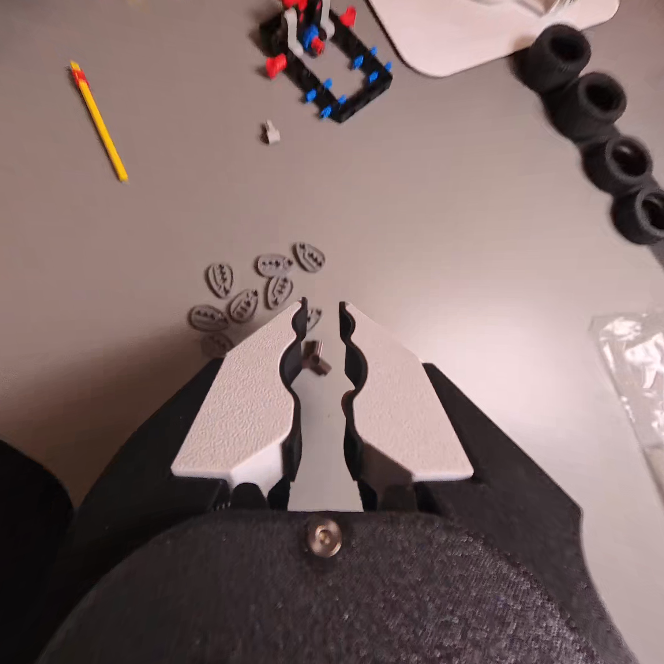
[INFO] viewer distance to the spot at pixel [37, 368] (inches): 6.5
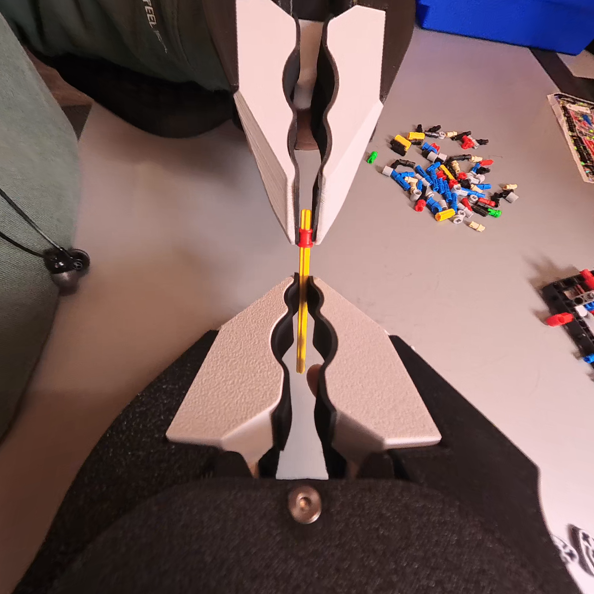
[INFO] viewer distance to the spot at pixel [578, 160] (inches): 12.5
